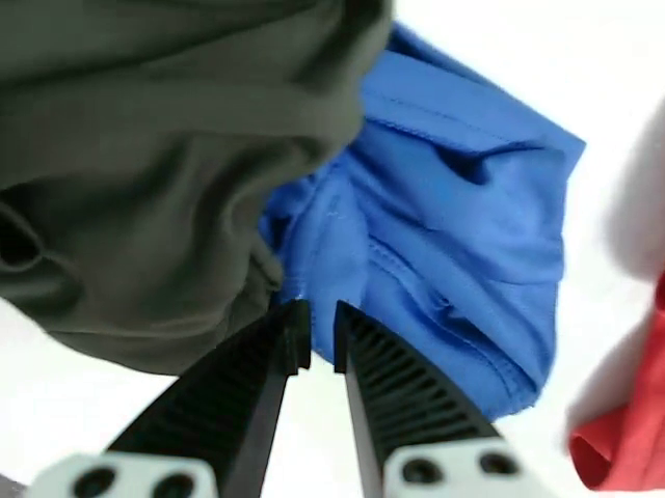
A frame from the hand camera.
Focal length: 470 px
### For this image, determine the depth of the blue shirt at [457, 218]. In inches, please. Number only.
5.2

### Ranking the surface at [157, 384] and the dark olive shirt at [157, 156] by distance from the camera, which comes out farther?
surface at [157, 384]

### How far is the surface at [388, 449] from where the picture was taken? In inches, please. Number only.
3.2

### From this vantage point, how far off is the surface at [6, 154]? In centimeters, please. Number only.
10.5

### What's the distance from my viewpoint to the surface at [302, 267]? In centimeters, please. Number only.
14.0

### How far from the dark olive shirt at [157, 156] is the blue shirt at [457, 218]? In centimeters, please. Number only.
8.1

